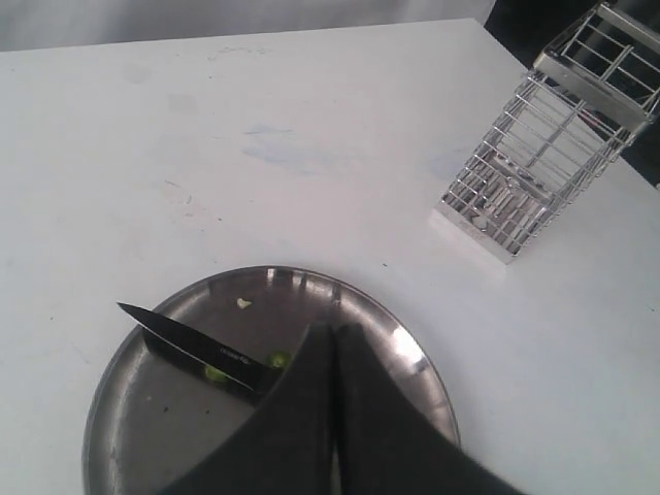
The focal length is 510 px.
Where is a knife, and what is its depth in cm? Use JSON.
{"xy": [189, 344], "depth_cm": 37.2}
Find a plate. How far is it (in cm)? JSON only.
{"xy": [157, 420], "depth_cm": 33.9}
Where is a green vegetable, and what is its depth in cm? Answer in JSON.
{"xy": [278, 360], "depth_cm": 38.2}
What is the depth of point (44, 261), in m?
0.41
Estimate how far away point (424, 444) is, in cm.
7.1
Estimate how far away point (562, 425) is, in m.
0.43
